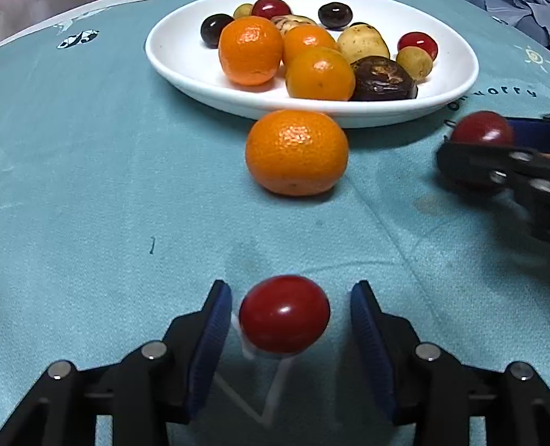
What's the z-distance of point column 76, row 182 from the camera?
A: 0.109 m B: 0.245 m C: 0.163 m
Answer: C
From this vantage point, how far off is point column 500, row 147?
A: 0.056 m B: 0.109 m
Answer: B
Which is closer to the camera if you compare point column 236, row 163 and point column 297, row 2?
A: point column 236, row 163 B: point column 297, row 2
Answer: A
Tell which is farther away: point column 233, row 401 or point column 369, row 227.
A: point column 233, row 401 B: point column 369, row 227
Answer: B
